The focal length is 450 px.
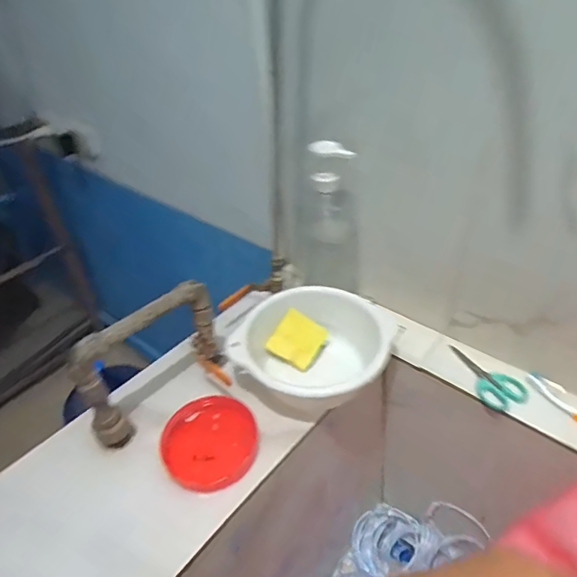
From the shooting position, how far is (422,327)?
0.726 metres

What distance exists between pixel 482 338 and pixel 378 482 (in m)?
0.364

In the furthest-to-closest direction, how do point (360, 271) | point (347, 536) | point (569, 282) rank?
point (347, 536), point (360, 271), point (569, 282)

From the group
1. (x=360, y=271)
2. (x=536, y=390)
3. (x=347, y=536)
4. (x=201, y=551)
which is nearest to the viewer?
(x=201, y=551)

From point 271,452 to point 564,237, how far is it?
442 mm

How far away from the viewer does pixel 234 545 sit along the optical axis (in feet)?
1.810

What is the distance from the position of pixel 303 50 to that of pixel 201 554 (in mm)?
638

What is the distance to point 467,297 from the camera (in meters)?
0.649

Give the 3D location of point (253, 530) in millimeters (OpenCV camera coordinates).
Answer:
(-45, 313, 581)

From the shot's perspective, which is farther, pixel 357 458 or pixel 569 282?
pixel 357 458

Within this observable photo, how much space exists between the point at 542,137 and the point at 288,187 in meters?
0.383

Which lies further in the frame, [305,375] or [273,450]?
[305,375]

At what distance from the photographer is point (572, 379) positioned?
57.8cm

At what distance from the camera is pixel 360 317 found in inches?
25.81

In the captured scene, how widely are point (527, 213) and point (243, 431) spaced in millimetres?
452

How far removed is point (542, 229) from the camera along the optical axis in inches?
21.23

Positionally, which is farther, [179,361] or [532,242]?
[179,361]

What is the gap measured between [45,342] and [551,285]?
1.865 metres

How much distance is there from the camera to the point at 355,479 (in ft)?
2.708

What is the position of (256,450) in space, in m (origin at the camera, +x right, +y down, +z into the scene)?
(-0.040, 0.206, 0.570)

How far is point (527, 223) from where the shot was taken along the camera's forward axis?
54.4 centimetres

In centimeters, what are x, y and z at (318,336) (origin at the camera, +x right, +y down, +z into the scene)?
(4.5, 7.3, 68.2)

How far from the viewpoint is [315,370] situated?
0.673 metres
